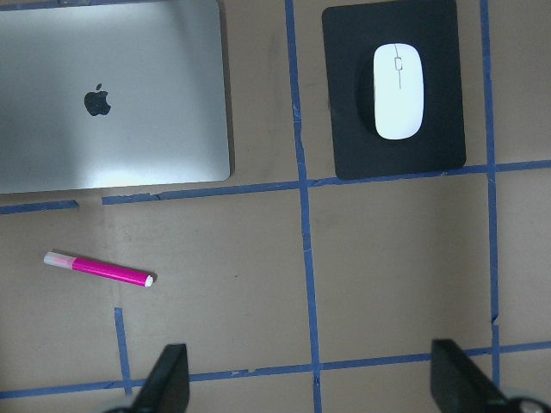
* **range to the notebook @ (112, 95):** 48cm.
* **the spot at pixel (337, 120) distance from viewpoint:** 49cm.
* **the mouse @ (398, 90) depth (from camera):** 47cm.
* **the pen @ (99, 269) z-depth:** 49cm.
